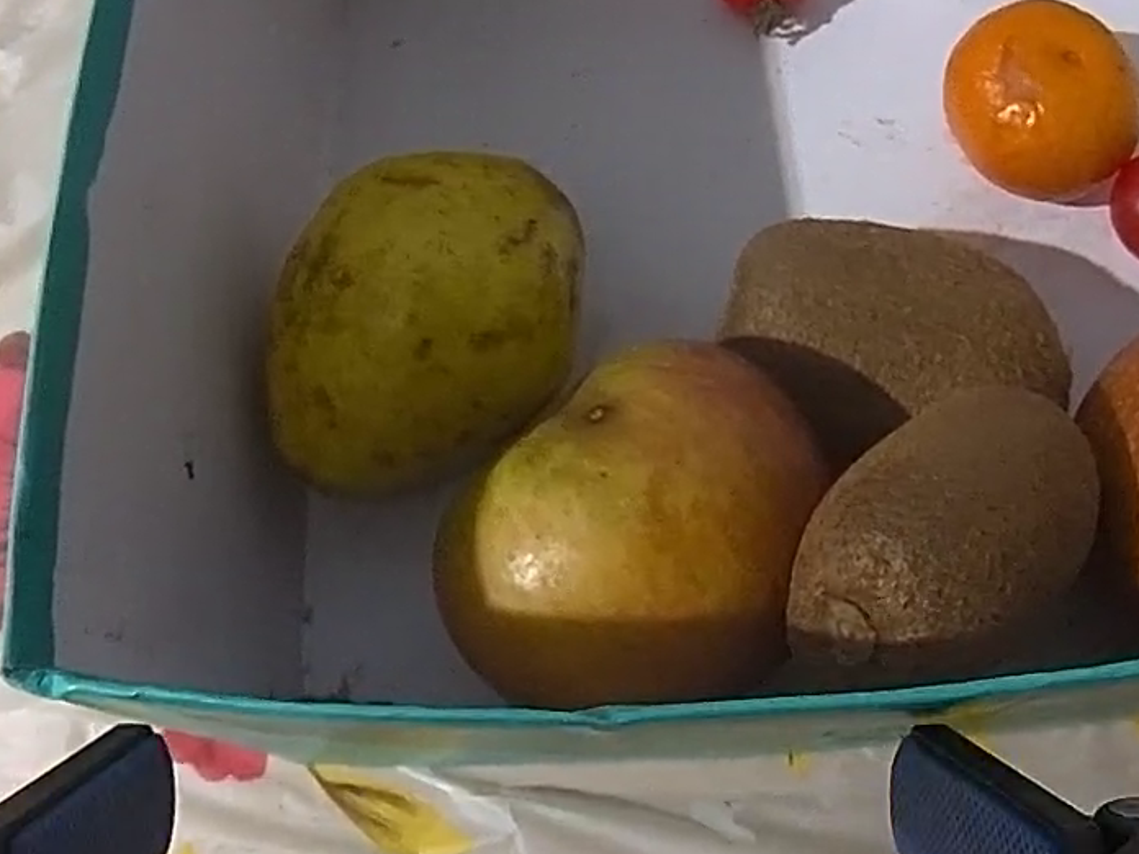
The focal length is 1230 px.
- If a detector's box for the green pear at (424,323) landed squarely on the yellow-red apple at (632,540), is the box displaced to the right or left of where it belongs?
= right
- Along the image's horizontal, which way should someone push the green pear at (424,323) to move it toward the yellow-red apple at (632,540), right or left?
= right
